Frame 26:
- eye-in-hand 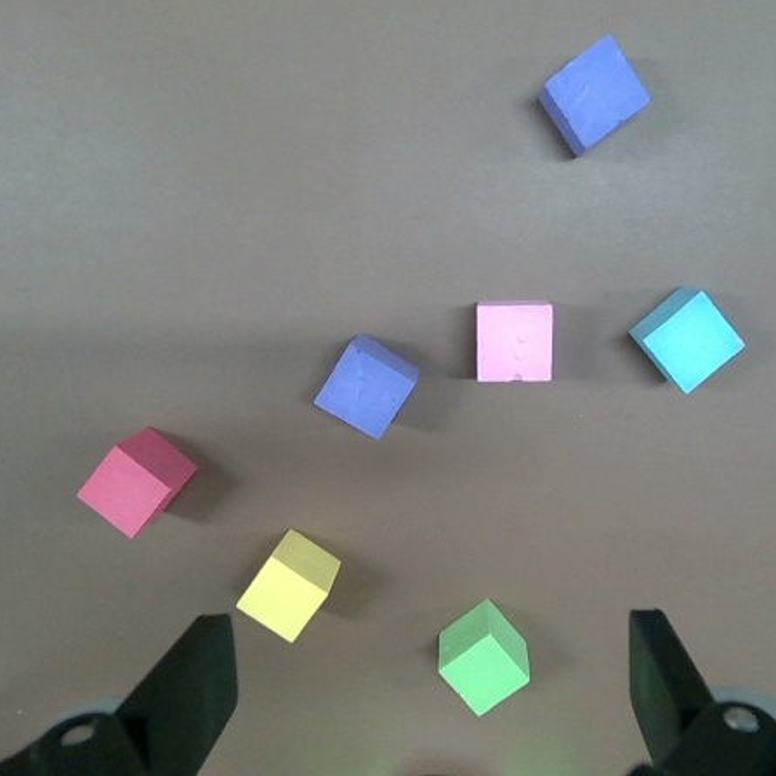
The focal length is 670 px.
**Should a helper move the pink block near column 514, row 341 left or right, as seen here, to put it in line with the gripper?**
left

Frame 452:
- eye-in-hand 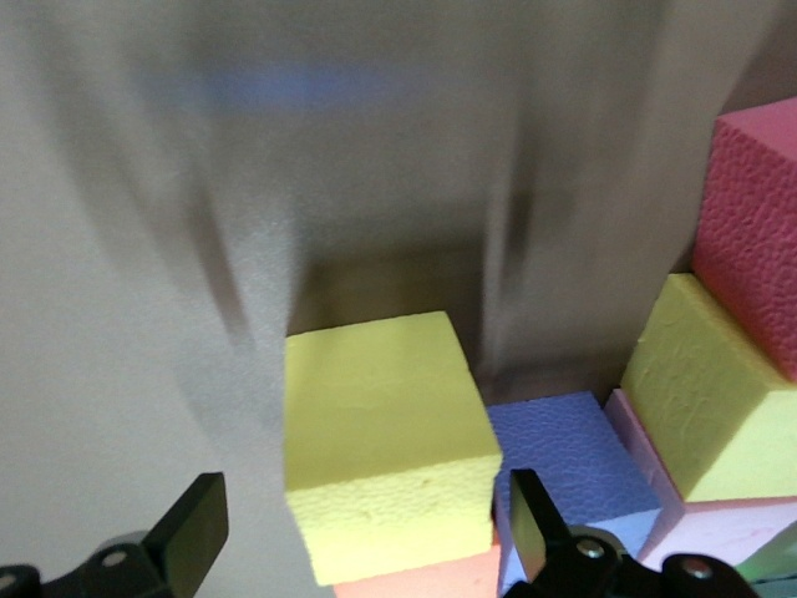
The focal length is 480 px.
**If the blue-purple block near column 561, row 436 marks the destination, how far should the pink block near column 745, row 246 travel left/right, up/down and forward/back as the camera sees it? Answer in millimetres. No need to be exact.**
40 mm left, then 74 mm down, then 53 mm forward

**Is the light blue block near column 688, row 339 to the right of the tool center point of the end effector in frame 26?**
yes

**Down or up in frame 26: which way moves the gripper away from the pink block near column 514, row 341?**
down

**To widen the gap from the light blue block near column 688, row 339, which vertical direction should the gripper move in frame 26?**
down

